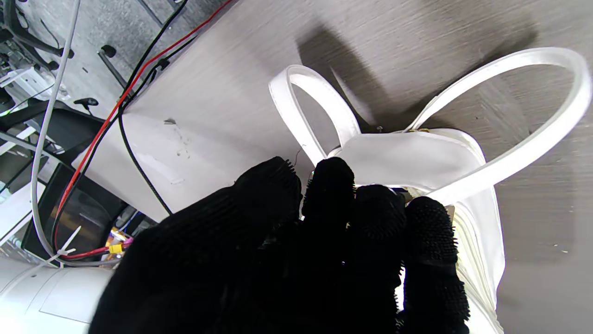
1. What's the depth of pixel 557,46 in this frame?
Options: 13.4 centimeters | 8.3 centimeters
13.4 centimeters
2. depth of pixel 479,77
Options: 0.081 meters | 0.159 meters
0.159 meters
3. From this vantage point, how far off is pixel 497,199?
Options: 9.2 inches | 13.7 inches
9.2 inches
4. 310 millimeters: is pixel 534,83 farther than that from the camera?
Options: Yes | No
No
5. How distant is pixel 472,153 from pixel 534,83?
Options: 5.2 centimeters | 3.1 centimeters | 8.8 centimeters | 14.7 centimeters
5.2 centimeters
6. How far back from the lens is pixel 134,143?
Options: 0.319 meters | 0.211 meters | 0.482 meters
0.482 meters
